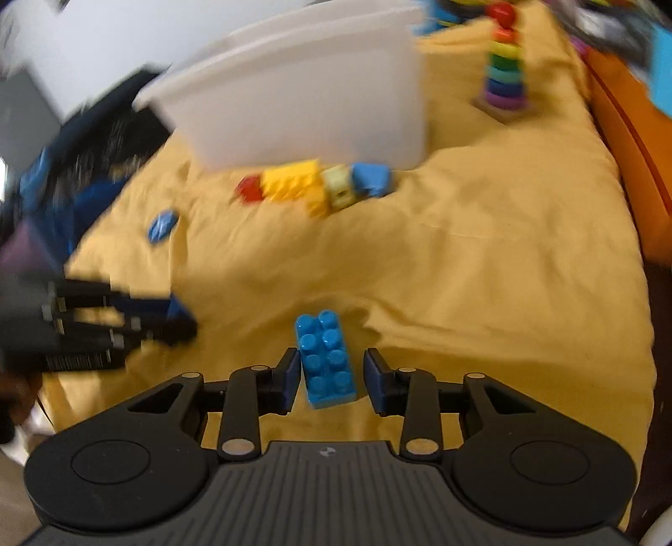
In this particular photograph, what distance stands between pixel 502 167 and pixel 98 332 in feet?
0.943

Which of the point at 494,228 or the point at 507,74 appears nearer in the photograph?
the point at 494,228

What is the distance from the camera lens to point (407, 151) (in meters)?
0.222

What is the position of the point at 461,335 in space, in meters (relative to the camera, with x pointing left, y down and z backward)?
(-0.065, 0.027, -0.148)

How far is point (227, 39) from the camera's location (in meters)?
0.280

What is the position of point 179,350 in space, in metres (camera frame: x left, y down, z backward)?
(0.107, 0.047, -0.196)

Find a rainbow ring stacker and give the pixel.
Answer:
(504,63)

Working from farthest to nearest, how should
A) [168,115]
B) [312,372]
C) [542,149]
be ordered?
1. [168,115]
2. [542,149]
3. [312,372]

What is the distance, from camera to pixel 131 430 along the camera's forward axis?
5.3 centimetres

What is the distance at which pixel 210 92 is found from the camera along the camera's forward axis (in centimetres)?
20.4

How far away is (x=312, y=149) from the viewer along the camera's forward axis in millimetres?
243

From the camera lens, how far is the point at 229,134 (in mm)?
247

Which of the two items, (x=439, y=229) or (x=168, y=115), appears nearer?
(x=439, y=229)

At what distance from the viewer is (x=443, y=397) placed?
0.283 ft

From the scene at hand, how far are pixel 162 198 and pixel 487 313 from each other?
34.4cm

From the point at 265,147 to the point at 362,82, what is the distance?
110mm

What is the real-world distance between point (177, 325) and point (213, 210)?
133 mm

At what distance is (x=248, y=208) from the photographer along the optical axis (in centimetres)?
26.0
